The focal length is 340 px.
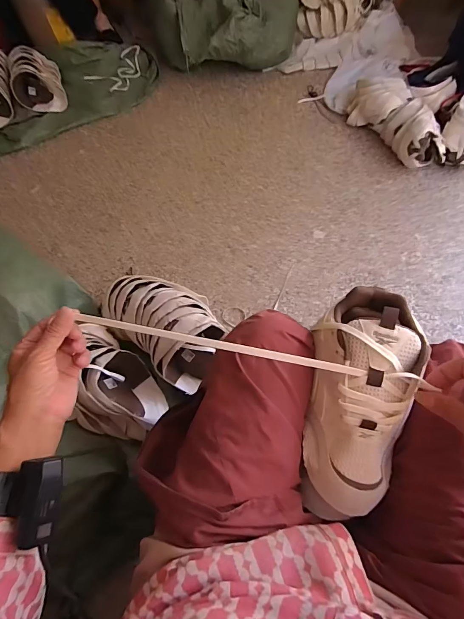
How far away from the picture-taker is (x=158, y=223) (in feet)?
3.497

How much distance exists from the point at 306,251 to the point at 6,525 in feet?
2.897

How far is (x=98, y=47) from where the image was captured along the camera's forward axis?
145.4 centimetres

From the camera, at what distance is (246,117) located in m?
1.272

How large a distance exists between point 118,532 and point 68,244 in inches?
31.17

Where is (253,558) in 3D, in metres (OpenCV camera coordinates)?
(0.019, 0.217, 0.294)

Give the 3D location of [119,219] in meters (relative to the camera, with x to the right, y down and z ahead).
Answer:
(-0.360, -0.288, 1.080)

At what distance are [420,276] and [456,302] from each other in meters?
0.109

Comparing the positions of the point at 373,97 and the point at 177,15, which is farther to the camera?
the point at 177,15

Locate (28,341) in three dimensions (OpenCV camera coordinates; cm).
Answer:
(-22.3, 3.5, 36.9)

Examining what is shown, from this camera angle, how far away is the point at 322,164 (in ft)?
3.722

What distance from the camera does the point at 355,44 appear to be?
1371 millimetres

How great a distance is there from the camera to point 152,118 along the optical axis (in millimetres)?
1295

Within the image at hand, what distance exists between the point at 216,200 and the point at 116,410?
0.722m

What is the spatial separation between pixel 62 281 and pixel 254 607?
819mm

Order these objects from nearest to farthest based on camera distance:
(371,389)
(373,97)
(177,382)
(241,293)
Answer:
1. (371,389)
2. (177,382)
3. (241,293)
4. (373,97)

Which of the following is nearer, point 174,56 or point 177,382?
point 177,382

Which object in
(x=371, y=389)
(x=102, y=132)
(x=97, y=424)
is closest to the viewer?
(x=371, y=389)

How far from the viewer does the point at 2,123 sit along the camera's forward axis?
127.3 cm

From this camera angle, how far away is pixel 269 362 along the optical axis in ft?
1.251

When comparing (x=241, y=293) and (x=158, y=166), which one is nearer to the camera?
(x=241, y=293)

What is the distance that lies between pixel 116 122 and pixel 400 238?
1.111 m

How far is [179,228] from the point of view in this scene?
1054 millimetres
